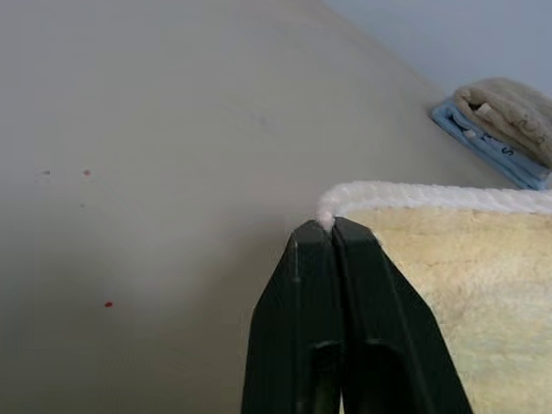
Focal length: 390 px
**Question:** Next, the distance between the surface at [518, 249] and the surface at [478, 282].
**Answer:** 1.7 cm

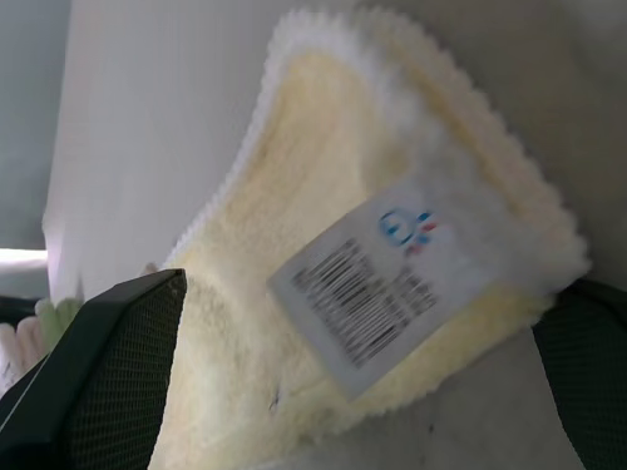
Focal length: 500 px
**Question:** Next, the distance between the surface at [561, 435] and the surface at [498, 390].
**Answer:** 1.4 cm

